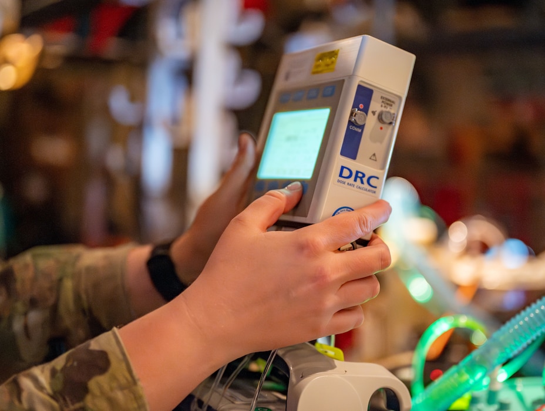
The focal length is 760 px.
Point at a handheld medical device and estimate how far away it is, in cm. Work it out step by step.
Pixel: (333, 125)
Endpoints: (289, 223), (372, 37)
Size in the image = √((372 - 289)² + (223 - 37)²) = 204 px
Real size ≈ 16.5 cm
Depth = focal length · real size / size in the image = 760 · 16.5 / 204 = 61.5 cm
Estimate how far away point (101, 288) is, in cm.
80.0
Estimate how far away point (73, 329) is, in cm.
77.8
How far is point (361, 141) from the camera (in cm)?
61.1
